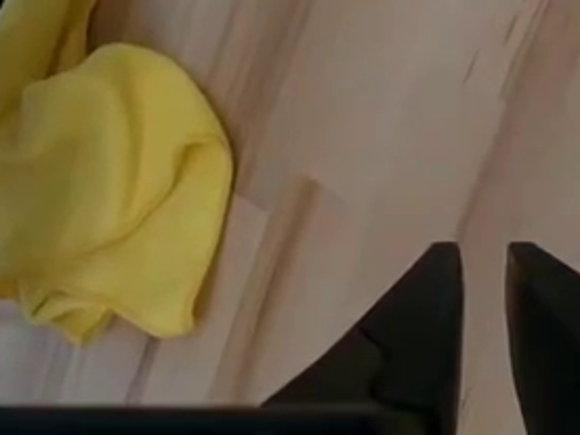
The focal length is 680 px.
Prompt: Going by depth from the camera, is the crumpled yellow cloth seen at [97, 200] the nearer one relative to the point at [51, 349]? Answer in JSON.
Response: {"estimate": true}

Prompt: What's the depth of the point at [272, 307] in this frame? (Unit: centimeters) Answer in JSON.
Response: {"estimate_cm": 32.7}

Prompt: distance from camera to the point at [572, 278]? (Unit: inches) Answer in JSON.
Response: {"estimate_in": 3.3}

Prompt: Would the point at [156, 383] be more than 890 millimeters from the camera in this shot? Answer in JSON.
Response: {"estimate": false}

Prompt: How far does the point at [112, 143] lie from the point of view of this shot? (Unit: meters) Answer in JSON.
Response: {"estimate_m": 0.383}

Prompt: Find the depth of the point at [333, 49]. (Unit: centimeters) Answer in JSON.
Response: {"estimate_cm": 30.2}

